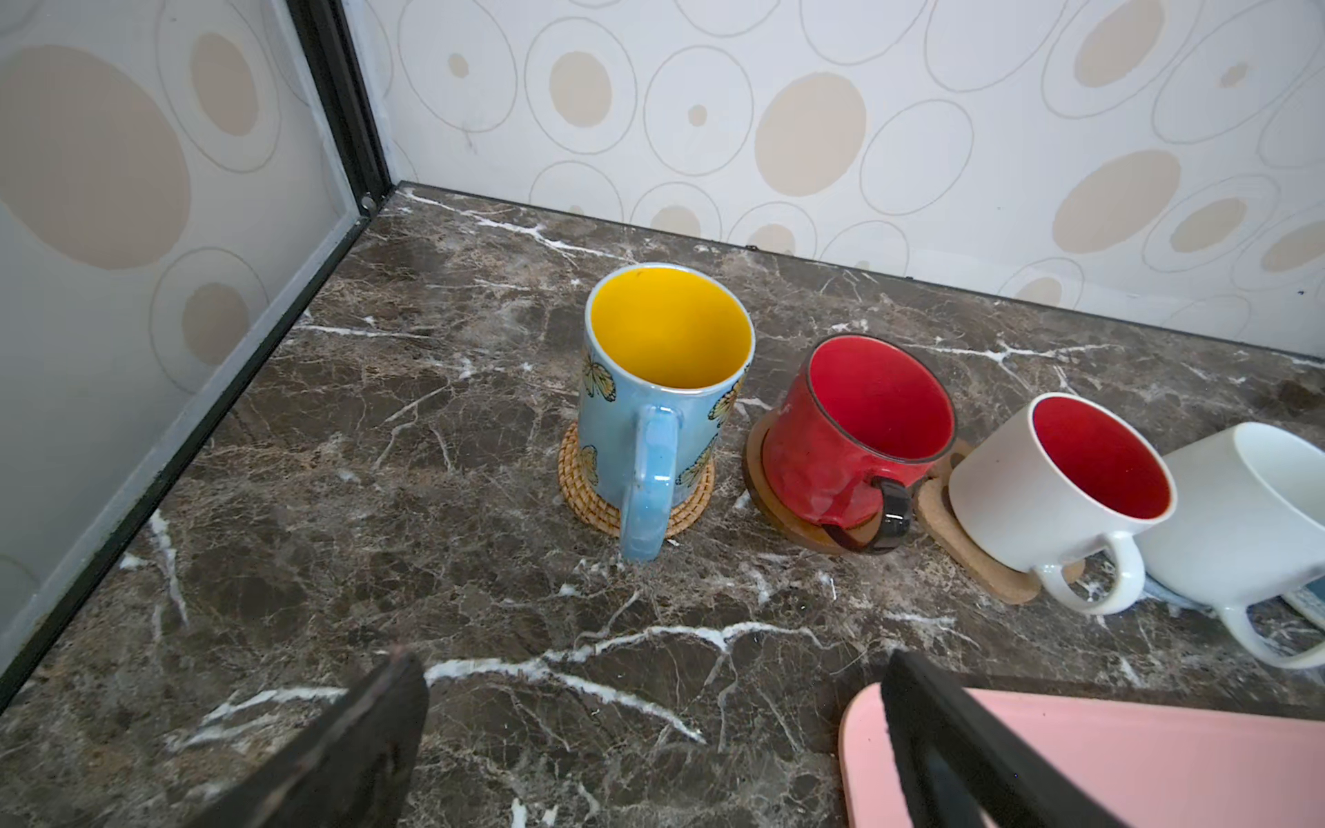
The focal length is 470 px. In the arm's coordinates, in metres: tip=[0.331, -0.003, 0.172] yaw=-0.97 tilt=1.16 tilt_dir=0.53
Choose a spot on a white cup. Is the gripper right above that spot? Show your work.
White cup: at (1065, 484)
Going straight down, the gripper lands at: (600, 765)
Offset right in the picture ≈ 0.243 m
Offset up in the picture ≈ 0.112 m
Picture right, in the arm's axes = (cos(yaw), sin(yaw)) = (cos(-0.97), sin(-0.97)) = (0.565, -0.825)
Picture up, in the arm's axes = (-sin(yaw), cos(yaw)) = (0.825, 0.565)
Move = offset right × picture right + offset up × picture up = 0.243 × (0.565, -0.825) + 0.112 × (0.825, 0.565) = (0.230, -0.137) m
Target = tip + move = (0.331, -0.003) + (0.230, -0.137) = (0.561, -0.140) m
Distance to move = √(0.230² + (-0.137)²) = 0.268 m
Lined up (within 0.02 m)? 0.268 ≥ 0.02, so no
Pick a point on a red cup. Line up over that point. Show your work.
Red cup: at (858, 406)
Going straight down, the gripper lands at: (600, 765)
Offset right in the picture ≈ 0.161 m
Offset up in the picture ≈ 0.185 m
Picture right, in the arm's axes = (cos(yaw), sin(yaw)) = (cos(-0.97), sin(-0.97)) = (0.565, -0.825)
Picture up, in the arm's axes = (-sin(yaw), cos(yaw)) = (0.825, 0.565)
Move = offset right × picture right + offset up × picture up = 0.161 × (0.565, -0.825) + 0.185 × (0.825, 0.565) = (0.244, -0.028) m
Target = tip + move = (0.331, -0.003) + (0.244, -0.028) = (0.575, -0.031) m
Distance to move = √(0.244² + (-0.028)²) = 0.246 m
Lined up to begin with (within 0.02 m)? 0.246 ≥ 0.02, so no
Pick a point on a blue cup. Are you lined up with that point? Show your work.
Blue cup: at (669, 332)
Going straight down, the gripper lands at: (600, 765)
Offset right in the picture ≈ 0.022 m
Offset up in the picture ≈ 0.184 m
Picture right, in the arm's axes = (cos(yaw), sin(yaw)) = (cos(-0.97), sin(-0.97)) = (0.565, -0.825)
Picture up, in the arm's axes = (-sin(yaw), cos(yaw)) = (0.825, 0.565)
Move = offset right × picture right + offset up × picture up = 0.022 × (0.565, -0.825) + 0.184 × (0.825, 0.565) = (0.164, 0.086) m
Target = tip + move = (0.331, -0.003) + (0.164, 0.086) = (0.495, 0.083) m
Distance to move = √(0.164² + 0.086²) = 0.185 m
Lined up (within 0.02 m)? 0.185 ≥ 0.02, so no
